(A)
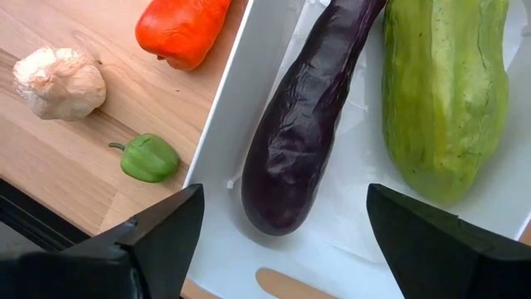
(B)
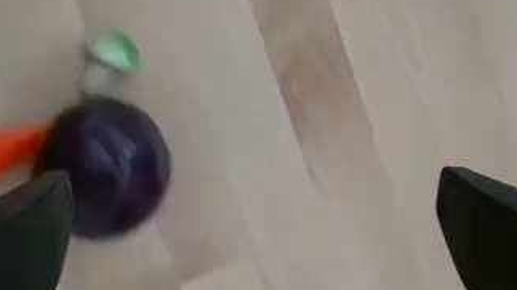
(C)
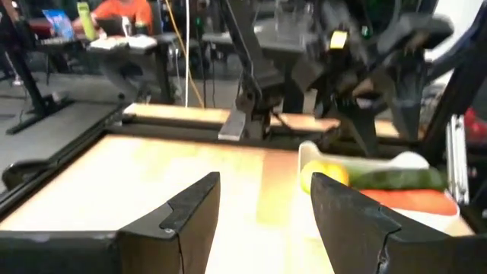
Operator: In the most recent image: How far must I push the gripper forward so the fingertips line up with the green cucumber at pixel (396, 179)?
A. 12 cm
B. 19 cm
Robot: B.
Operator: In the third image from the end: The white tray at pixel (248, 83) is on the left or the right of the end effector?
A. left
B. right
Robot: A.
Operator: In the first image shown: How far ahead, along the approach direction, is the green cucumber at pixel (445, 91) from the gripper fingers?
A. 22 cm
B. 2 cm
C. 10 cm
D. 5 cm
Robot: B.
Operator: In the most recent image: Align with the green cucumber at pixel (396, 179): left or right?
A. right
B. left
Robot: A.
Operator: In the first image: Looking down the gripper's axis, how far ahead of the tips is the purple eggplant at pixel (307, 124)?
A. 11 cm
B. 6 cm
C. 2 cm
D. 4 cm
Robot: D.
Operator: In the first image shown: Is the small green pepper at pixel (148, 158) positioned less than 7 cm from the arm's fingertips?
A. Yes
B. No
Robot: B.
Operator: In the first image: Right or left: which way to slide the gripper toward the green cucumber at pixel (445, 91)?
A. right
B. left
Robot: A.
